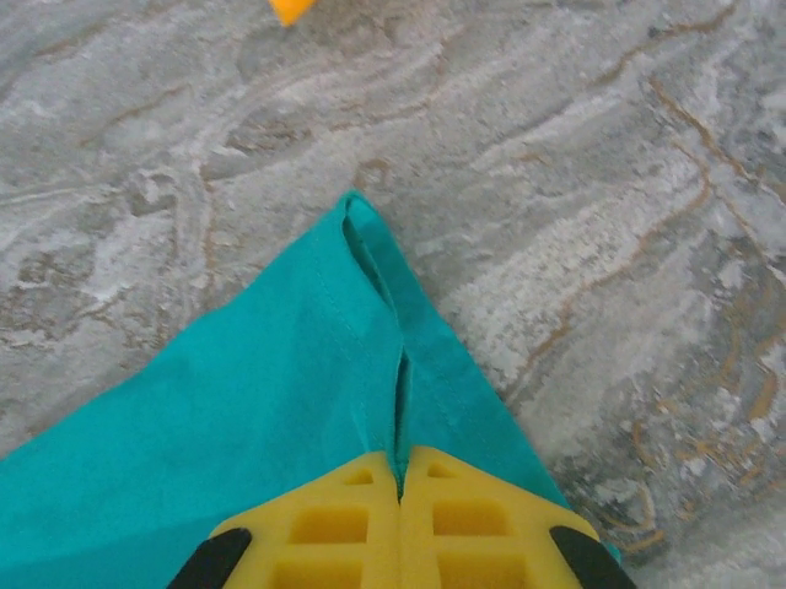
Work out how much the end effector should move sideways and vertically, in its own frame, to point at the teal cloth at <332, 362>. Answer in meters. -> 0.023 meters left; 0.021 meters down
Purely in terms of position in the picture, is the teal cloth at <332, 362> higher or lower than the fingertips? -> higher
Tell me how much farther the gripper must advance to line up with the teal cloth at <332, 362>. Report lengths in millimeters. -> 72 millimeters
